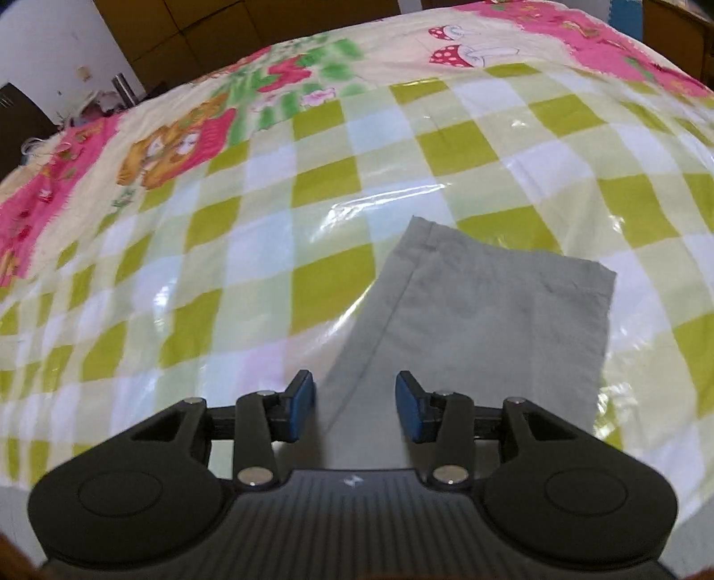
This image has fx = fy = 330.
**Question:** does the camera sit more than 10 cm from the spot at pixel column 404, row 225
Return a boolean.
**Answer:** True

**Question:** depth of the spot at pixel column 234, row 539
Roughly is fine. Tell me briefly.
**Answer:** Estimated at 4 cm.

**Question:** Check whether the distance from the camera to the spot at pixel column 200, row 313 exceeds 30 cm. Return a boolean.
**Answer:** False

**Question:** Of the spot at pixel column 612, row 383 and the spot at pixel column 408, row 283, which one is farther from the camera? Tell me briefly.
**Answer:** The spot at pixel column 408, row 283.

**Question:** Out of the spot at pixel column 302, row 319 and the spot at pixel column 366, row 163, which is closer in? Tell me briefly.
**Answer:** Going with the spot at pixel column 302, row 319.

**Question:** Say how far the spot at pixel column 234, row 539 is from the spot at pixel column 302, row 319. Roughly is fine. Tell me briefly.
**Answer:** Just about 16 cm.

